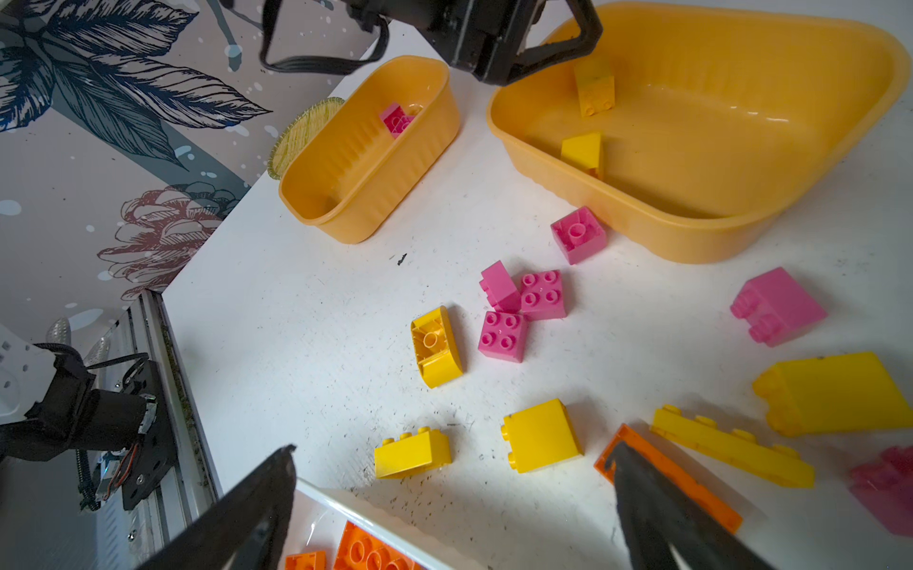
Query: Sweeping your gaze up the frame from its lower edge, which would you notice first, the small pink studded plastic cube seen at (781, 311) or the yellow block seen at (775, 464)?
Result: the yellow block
Query: If you stood behind the camera looking the way it points, which hand would be on the side of the small pink studded plastic cube seen at (781, 311): right or left?
Result: right
Query: Of the gripper's left or right sides in the wrist camera view, which one has the yellow block seen at (775, 464)?
Result: right
Query: With the gripper at the image centre, which of its sides is more likely to bump the yellow block seen at (775, 464), left or right?
Result: right
Query: Is the strip of image to the left of the small pink studded plastic cube seen at (781, 311) narrower than the strip to its right?
Result: no
